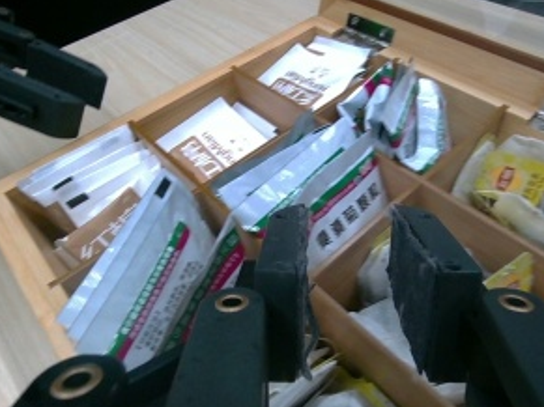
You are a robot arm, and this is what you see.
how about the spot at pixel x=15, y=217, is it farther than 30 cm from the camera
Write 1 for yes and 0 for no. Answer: 0
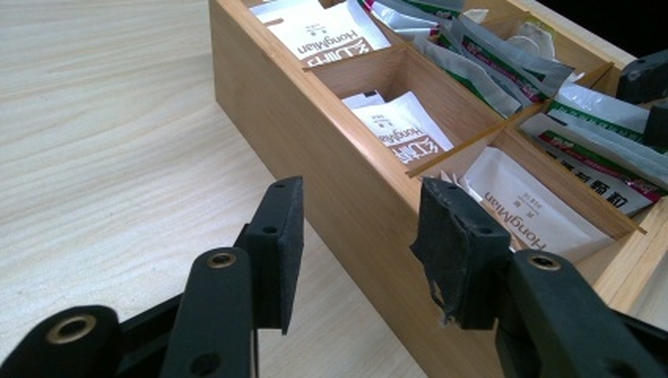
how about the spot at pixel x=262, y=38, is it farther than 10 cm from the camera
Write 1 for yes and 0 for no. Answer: 1
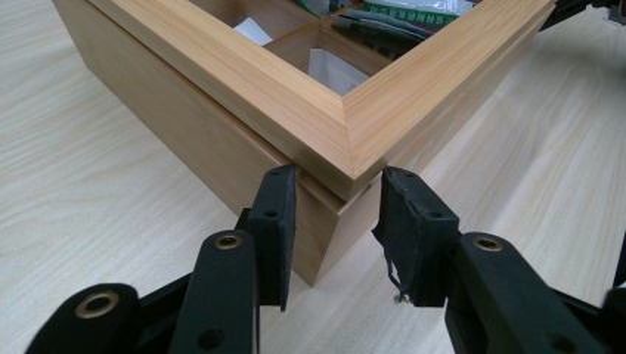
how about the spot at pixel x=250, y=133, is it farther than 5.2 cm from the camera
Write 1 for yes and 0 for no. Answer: 1
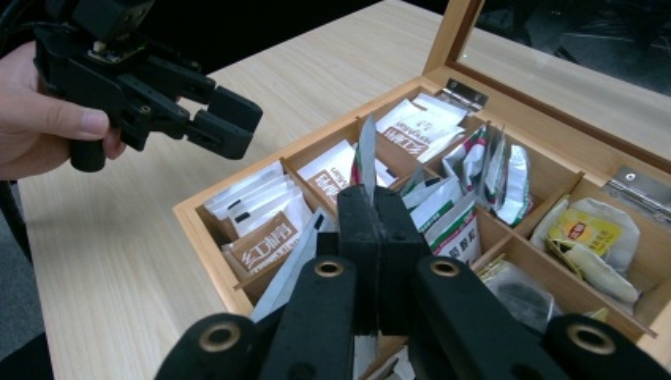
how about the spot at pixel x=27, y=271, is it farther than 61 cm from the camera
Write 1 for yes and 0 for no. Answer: 1
